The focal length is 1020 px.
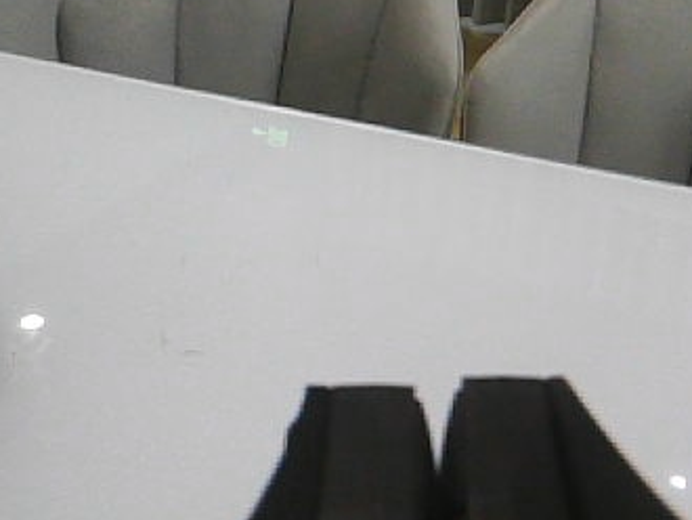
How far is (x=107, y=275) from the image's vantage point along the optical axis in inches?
25.70

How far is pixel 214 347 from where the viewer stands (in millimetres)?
586

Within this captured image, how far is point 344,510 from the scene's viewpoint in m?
0.084

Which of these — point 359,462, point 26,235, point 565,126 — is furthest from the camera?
point 565,126

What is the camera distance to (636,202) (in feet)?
2.585

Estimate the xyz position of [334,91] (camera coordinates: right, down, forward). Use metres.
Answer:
(-0.014, -0.194, 1.171)

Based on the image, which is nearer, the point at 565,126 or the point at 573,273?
the point at 573,273

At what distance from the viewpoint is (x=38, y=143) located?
0.832 meters

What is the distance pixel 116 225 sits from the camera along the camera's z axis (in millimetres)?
715

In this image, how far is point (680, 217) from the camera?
2.520 feet

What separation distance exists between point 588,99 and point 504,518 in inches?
40.60

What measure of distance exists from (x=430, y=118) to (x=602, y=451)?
0.984 meters

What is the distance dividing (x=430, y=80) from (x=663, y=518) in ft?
3.264

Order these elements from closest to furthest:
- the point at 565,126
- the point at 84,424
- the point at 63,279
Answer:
1. the point at 84,424
2. the point at 63,279
3. the point at 565,126

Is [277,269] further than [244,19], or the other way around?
[244,19]

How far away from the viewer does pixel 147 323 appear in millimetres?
605

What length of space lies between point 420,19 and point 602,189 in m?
0.353

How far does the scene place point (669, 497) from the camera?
0.490 meters

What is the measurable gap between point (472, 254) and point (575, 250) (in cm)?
7.5

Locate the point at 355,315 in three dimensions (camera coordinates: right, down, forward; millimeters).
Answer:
(6, 33, 623)

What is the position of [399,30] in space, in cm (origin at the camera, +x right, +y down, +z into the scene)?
(5.7, -24.7, 108.7)

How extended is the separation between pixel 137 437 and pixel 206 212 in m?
0.253
